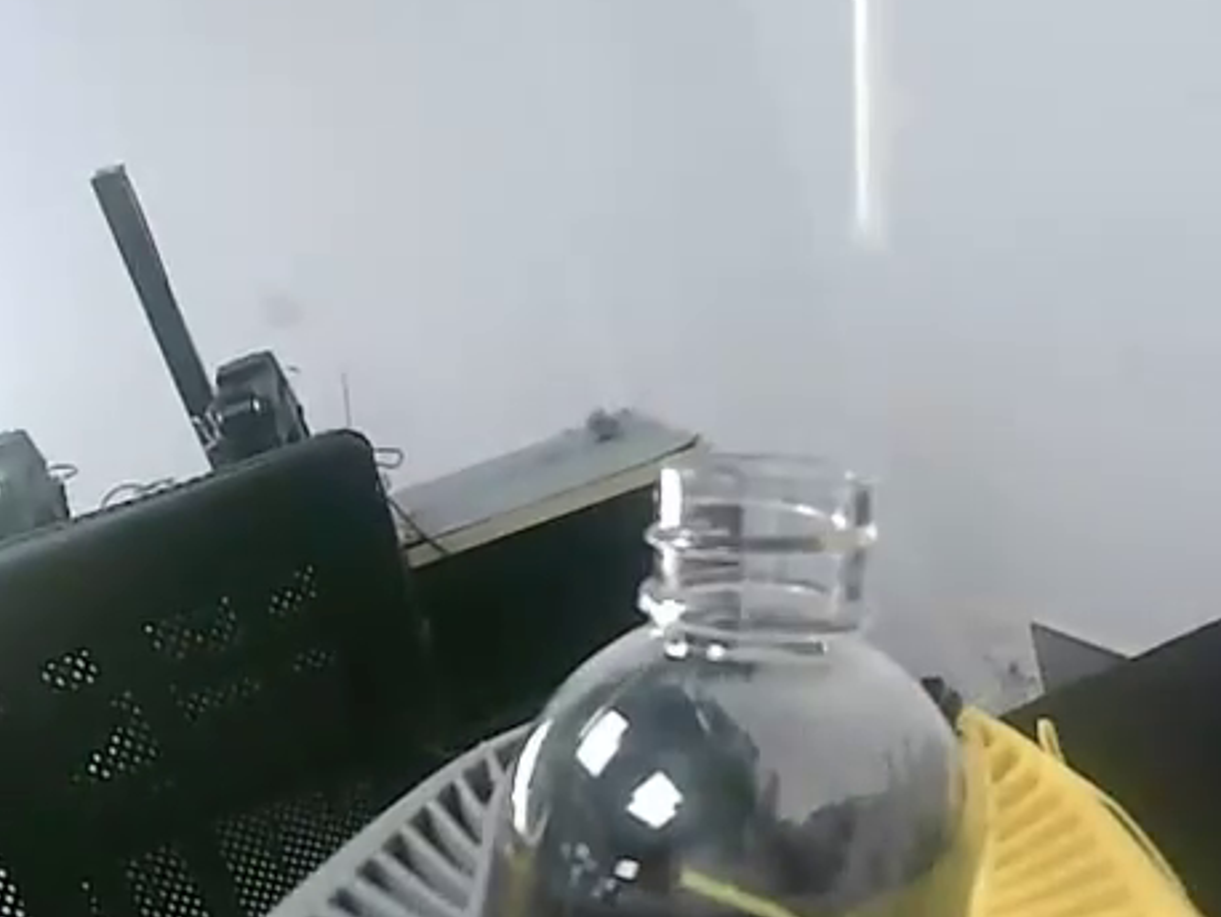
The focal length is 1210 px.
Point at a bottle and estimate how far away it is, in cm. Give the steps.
Location: (739, 841)
Endpoints: (502, 823), (971, 827)
Size in pixels = √((971 - 502)² + (827 - 823)²) = 469 px
Real size ≈ 4.0 cm
Distance from the camera = focal length · real size / size in pixels = 1210 · 4.0 / 469 = 10.3 cm
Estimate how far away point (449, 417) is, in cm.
152.6
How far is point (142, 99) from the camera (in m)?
1.337
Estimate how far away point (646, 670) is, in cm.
10.7
